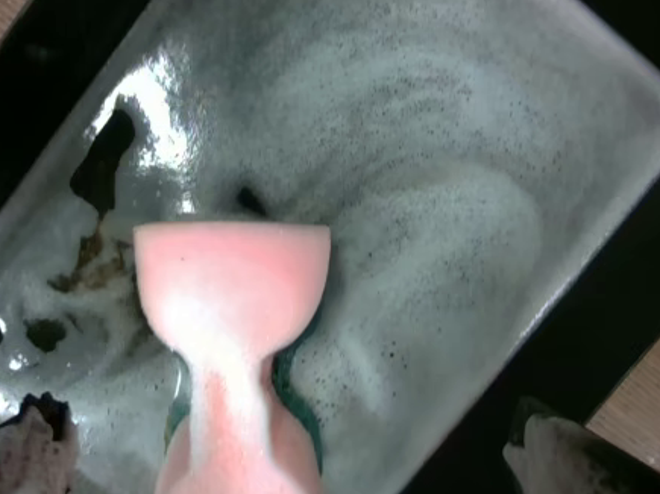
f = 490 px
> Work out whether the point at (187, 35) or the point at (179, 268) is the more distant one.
the point at (187, 35)
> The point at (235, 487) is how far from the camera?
approx. 14.5 cm
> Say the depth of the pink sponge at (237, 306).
approx. 14.0 cm
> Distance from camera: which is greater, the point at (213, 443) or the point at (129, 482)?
the point at (129, 482)
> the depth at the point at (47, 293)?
approx. 16.5 cm
